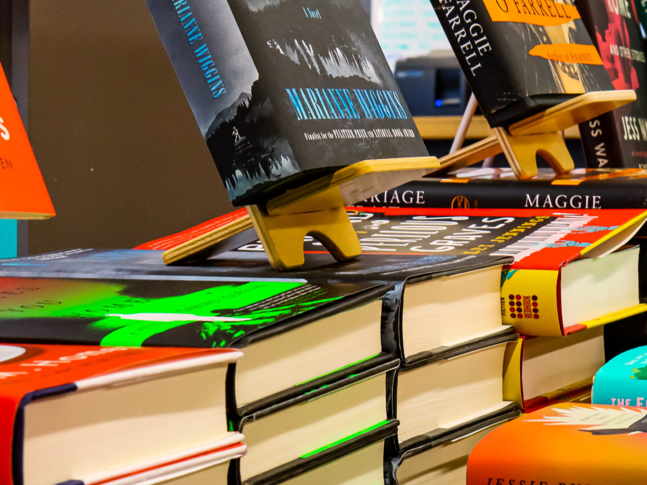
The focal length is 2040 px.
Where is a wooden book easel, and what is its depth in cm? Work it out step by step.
Position in the image: (309, 213)
Opposite edges: (165, 262), (435, 166)
Size in pixels = √((435 − 165)² + (262 − 166)²) = 287 px
Actual size ≈ 12.9 cm
Distance from the camera = focal length × actual size / size in pixels = 2040 × 12.9 / 287 = 91.7 cm
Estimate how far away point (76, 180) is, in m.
1.19
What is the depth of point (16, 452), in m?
0.65
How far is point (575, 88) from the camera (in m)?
1.14
